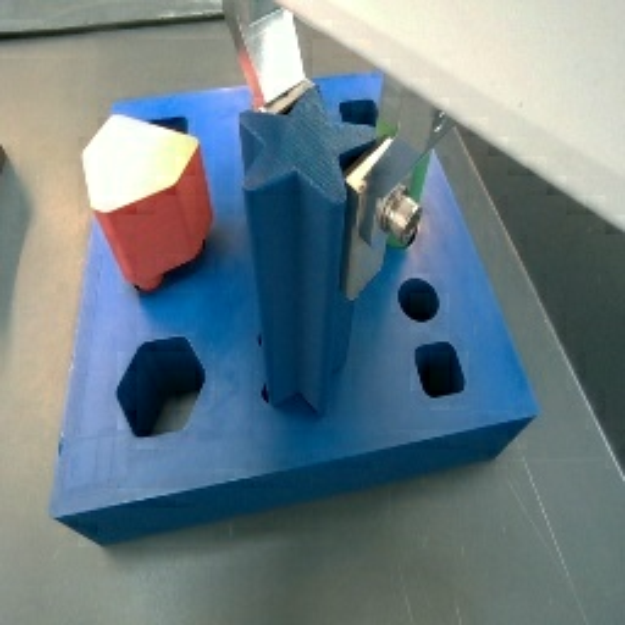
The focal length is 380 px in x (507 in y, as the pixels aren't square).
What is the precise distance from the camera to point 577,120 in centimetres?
5.8

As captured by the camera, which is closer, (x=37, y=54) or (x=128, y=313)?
(x=128, y=313)

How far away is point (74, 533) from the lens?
0.676 feet

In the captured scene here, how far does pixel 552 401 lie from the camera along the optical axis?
0.794 feet

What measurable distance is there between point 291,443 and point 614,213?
0.143 metres

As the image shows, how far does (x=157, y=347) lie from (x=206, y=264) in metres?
0.045

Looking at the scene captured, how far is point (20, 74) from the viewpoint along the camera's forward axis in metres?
0.390

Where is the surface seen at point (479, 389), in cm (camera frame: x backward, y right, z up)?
(-19.1, 8.8, -2.9)

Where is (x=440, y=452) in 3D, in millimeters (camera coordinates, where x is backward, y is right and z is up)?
(-199, 71, -55)

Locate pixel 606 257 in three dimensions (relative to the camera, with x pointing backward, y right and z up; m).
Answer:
(-0.233, 0.186, 0.025)

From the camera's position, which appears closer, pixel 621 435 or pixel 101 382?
pixel 101 382

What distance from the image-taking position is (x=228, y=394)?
7.39 inches

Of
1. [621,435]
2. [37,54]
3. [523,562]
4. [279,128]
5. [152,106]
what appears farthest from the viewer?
[37,54]

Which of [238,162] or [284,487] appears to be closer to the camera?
[284,487]

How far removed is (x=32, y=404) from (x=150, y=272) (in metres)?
0.113

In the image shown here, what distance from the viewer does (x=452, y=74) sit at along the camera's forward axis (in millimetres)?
68

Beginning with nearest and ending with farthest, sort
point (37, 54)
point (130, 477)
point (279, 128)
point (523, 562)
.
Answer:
point (279, 128)
point (130, 477)
point (523, 562)
point (37, 54)

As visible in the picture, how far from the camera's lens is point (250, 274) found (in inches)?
8.63

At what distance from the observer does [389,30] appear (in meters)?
0.073

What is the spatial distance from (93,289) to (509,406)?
0.741 feet

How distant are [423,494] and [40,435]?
0.230m

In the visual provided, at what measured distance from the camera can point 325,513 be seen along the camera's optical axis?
8.35 inches

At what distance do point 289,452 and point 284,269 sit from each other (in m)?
0.075
